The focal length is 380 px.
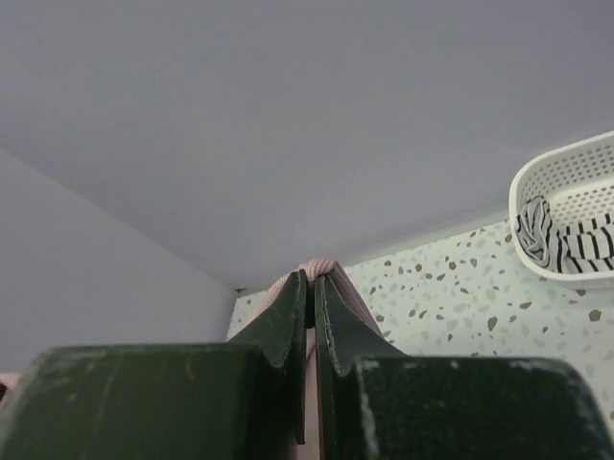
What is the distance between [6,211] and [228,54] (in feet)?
1.925

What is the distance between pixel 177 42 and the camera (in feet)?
1.770

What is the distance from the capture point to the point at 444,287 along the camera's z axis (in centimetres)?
71.0

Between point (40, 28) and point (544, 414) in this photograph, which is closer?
point (544, 414)

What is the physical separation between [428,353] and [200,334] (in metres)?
0.637

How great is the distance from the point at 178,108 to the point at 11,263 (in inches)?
18.77

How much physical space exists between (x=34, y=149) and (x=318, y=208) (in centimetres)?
59.4

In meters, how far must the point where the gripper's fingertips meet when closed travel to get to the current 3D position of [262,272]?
0.912

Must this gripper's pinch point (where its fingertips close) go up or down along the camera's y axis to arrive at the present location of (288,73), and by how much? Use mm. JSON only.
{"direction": "up", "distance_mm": 259}

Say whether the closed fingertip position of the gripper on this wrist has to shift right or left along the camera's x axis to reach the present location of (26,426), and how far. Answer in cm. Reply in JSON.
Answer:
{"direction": "left", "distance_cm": 2.1}

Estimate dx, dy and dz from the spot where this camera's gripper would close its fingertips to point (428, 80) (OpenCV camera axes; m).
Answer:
(0.164, -0.242, 0.389)

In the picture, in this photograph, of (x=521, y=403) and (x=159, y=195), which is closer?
(x=521, y=403)

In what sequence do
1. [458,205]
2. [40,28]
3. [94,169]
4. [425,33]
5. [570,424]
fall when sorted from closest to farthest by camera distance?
[570,424] → [425,33] → [40,28] → [458,205] → [94,169]

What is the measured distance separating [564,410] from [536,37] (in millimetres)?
583

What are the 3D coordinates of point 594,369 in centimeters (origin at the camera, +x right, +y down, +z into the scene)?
(37.6, 18.0, 50.1)

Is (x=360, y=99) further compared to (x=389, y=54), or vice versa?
(x=360, y=99)

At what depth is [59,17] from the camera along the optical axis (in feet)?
1.747

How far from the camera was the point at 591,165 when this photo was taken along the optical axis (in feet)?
1.991

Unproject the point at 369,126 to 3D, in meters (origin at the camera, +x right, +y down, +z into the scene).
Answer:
(0.090, -0.179, 0.614)

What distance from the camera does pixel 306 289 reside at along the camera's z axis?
0.399 feet

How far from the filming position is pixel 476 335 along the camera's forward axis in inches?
24.60

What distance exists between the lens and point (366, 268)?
865 mm

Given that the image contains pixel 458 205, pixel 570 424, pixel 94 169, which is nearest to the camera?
pixel 570 424

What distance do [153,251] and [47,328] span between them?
30.4 cm

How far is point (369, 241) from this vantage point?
86.5 cm

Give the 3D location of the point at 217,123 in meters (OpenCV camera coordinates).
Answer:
(-0.167, -0.194, 0.647)

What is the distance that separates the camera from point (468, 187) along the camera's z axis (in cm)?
69.5
